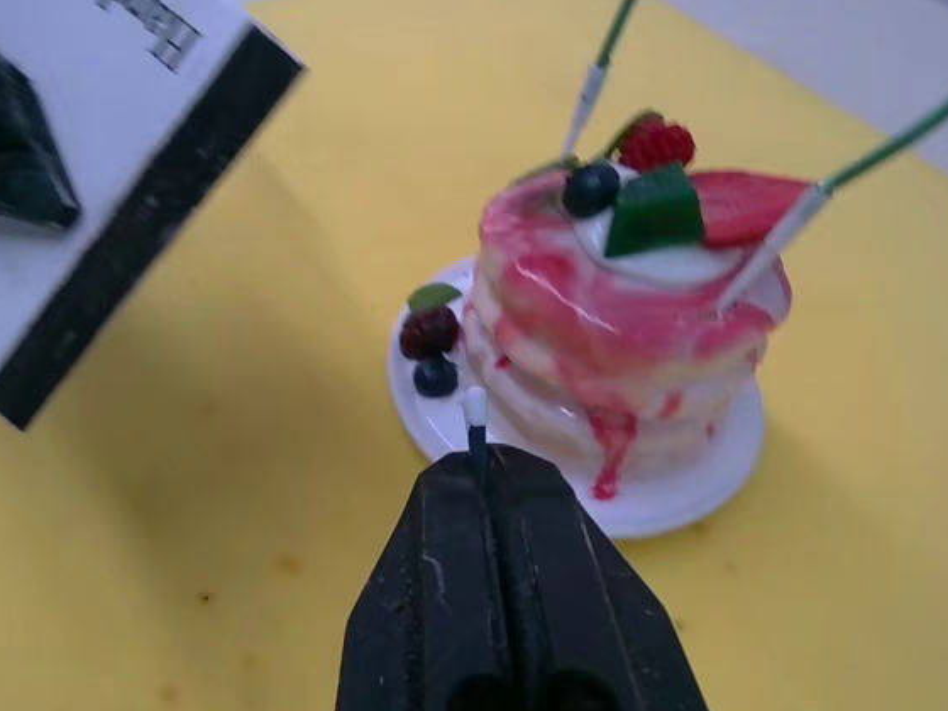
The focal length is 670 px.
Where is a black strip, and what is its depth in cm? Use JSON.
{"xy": [139, 251], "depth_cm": 11.1}
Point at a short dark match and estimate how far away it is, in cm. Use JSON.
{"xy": [474, 415], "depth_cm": 10.9}
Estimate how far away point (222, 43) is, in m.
0.107
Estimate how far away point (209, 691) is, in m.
0.160
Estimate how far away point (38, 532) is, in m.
0.181
